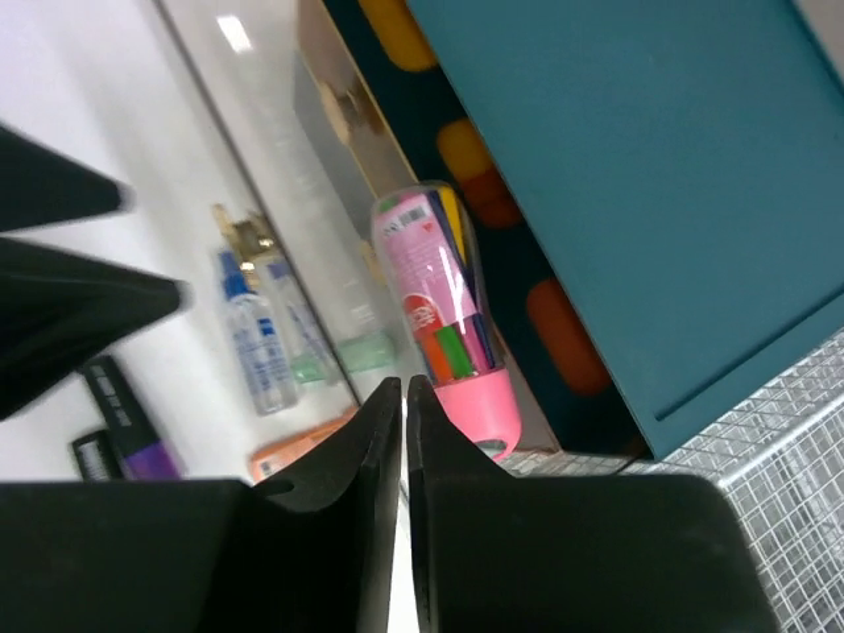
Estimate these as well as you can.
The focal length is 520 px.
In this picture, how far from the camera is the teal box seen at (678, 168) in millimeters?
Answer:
Approximately 250 mm
